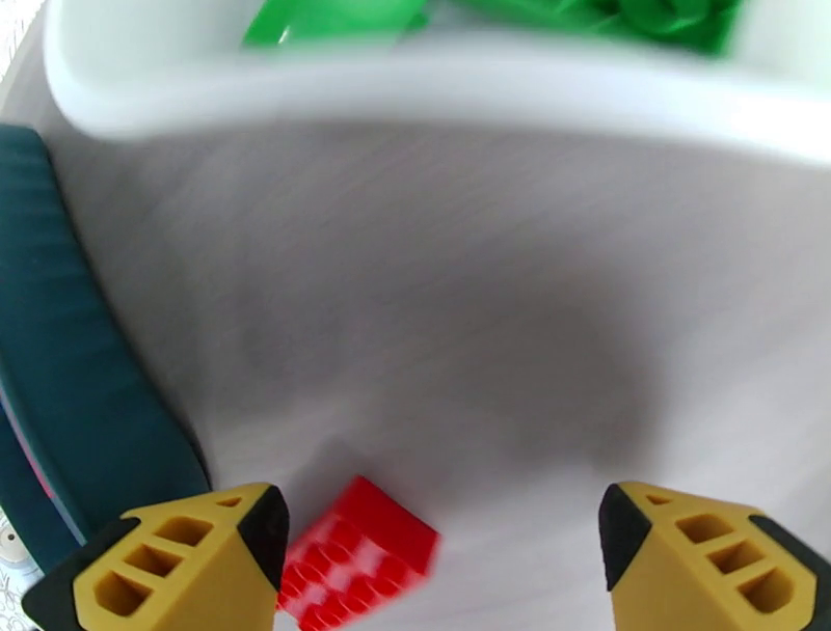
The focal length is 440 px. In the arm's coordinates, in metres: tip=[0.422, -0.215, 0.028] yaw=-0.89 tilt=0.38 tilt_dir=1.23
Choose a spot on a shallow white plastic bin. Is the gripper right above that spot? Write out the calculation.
Shallow white plastic bin: at (417, 87)
Going straight down, the gripper lands at: (450, 485)
Offset right in the image ≈ -0.007 m
Offset up in the image ≈ 0.096 m
Image right, in the arm's axes = (cos(yaw), sin(yaw)) = (cos(-0.89), sin(-0.89)) = (0.629, -0.777)
Image up, in the arm's axes = (-sin(yaw), cos(yaw)) = (0.777, 0.629)
Move = offset right × image right + offset up × image up = -0.007 × (0.629, -0.777) + 0.096 × (0.777, 0.629) = (0.070, 0.066) m
Target = tip + move = (0.422, -0.215) + (0.070, 0.066) = (0.492, -0.149) m
Length of the move = √(0.070² + 0.066²) = 0.096 m
Lined up (within 0.02 m)? 0.096 ≥ 0.02, so no
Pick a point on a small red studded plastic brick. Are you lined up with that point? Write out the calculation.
Small red studded plastic brick: at (358, 566)
Going straight down, the gripper lands at: (450, 485)
Offset right in the image ≈ -0.020 m
Offset up in the image ≈ -0.018 m
Image right, in the arm's axes = (cos(yaw), sin(yaw)) = (cos(-0.89), sin(-0.89)) = (0.629, -0.777)
Image up, in the arm's axes = (-sin(yaw), cos(yaw)) = (0.777, 0.629)
Move = offset right × image right + offset up × image up = -0.020 × (0.629, -0.777) + (-0.018) × (0.777, 0.629) = (-0.027, 0.004) m
Target = tip + move = (0.422, -0.215) + (-0.027, 0.004) = (0.395, -0.211) m
Length of the move = √((-0.027)² + 0.004²) = 0.027 m
Lined up (within 0.02 m)? 0.027 ≥ 0.02, so no
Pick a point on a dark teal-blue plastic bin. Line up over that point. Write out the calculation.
Dark teal-blue plastic bin: at (72, 375)
Going straight down, the gripper lands at: (450, 485)
Offset right in the image ≈ -0.105 m
Offset up in the image ≈ 0.028 m
Image right, in the arm's axes = (cos(yaw), sin(yaw)) = (cos(-0.89), sin(-0.89)) = (0.629, -0.777)
Image up, in the arm's axes = (-sin(yaw), cos(yaw)) = (0.777, 0.629)
Move = offset right × image right + offset up × image up = -0.105 × (0.629, -0.777) + 0.028 × (0.777, 0.629) = (-0.044, 0.099) m
Target = tip + move = (0.422, -0.215) + (-0.044, 0.099) = (0.378, -0.116) m
Length of the move = √((-0.044)² + 0.099²) = 0.108 m
Lined up already (within 0.02 m)? 0.108 ≥ 0.02, so no
